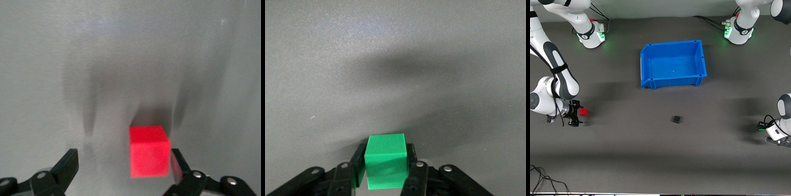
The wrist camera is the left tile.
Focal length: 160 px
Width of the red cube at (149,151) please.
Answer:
approximately 3.3cm
